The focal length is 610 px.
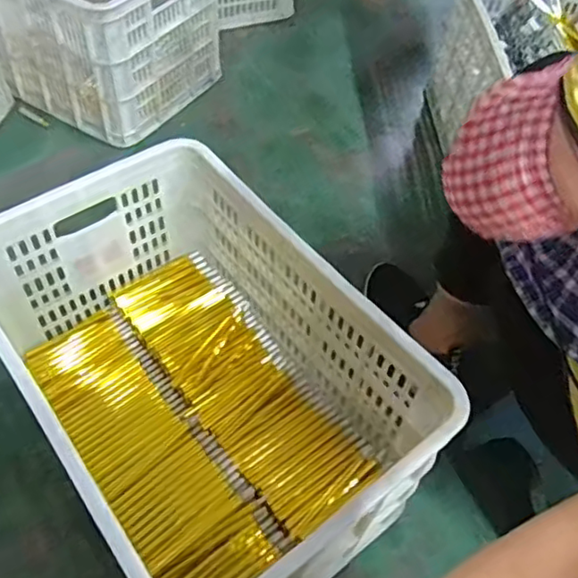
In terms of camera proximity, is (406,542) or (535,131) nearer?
(535,131)

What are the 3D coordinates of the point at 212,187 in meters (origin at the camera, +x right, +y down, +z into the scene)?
(-0.107, -0.142, 0.833)

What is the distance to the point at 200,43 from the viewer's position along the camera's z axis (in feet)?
4.21

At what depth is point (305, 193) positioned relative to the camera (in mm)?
1203

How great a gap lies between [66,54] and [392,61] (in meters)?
0.78

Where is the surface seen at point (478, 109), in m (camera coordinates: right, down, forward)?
(0.143, -0.136, 0.460)

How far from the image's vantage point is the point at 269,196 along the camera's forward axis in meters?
1.19

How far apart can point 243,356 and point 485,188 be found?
0.57m

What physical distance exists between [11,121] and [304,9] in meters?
0.83

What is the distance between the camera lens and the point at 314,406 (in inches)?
34.50

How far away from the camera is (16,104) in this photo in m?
1.28

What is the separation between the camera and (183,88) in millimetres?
1318

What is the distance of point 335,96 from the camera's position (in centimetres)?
139.4

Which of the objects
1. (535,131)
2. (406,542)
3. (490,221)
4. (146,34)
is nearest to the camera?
(535,131)

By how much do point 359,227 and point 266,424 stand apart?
0.42m

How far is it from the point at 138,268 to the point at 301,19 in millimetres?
984

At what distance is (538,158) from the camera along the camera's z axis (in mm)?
411

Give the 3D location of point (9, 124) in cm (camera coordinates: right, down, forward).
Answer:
(-59.4, -34.9, 125.1)

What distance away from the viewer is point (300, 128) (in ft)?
4.37

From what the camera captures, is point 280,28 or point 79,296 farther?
point 280,28

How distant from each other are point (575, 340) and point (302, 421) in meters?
0.49

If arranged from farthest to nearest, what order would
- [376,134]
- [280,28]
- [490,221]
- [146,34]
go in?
[280,28] → [376,134] → [146,34] → [490,221]

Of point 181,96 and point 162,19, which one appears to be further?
point 181,96
